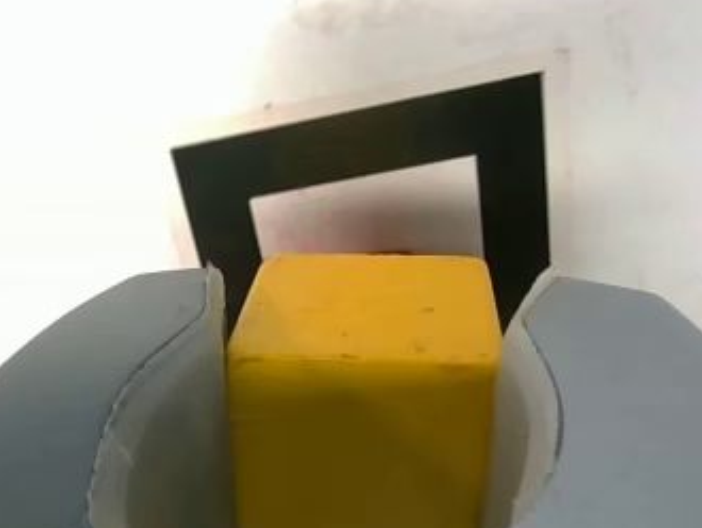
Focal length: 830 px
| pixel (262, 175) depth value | 0.230 m |
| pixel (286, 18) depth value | 0.214 m |
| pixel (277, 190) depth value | 0.232 m |
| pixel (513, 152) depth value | 0.233 m |
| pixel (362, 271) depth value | 0.145 m |
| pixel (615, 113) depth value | 0.231 m |
